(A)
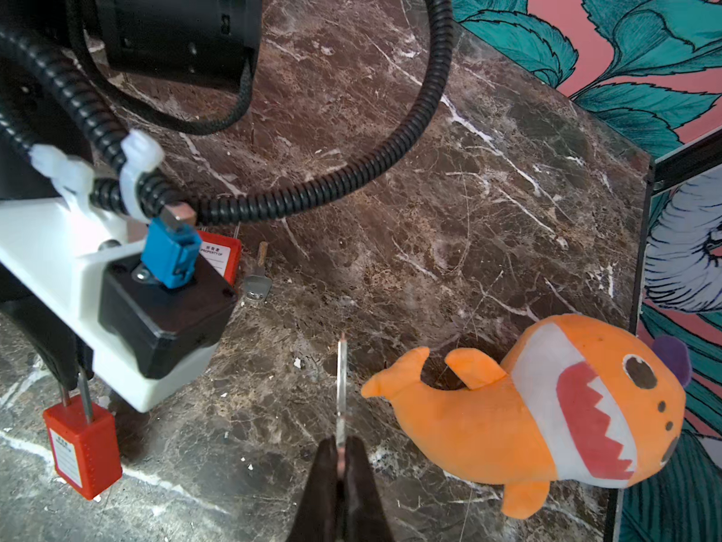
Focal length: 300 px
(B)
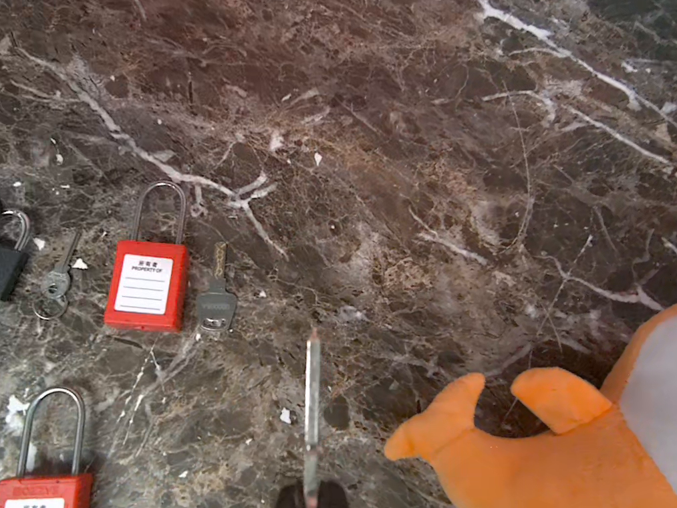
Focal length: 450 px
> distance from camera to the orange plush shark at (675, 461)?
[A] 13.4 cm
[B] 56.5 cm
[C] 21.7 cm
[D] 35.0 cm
[C] 21.7 cm
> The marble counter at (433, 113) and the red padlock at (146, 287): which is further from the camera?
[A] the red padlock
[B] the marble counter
[B] the marble counter
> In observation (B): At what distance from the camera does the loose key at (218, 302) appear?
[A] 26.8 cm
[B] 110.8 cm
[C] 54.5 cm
[A] 26.8 cm
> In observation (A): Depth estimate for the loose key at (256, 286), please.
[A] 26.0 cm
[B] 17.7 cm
[A] 26.0 cm
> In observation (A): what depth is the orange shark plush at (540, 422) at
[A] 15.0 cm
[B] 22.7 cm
[B] 22.7 cm
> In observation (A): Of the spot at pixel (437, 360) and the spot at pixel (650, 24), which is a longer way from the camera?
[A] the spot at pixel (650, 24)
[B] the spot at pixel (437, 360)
[A] the spot at pixel (650, 24)
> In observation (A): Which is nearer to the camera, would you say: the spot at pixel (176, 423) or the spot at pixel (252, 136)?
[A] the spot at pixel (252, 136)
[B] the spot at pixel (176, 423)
[B] the spot at pixel (176, 423)
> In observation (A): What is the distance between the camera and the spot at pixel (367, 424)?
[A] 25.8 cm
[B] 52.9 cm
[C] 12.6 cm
[A] 25.8 cm
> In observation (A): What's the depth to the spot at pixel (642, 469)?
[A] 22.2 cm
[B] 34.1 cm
[A] 22.2 cm
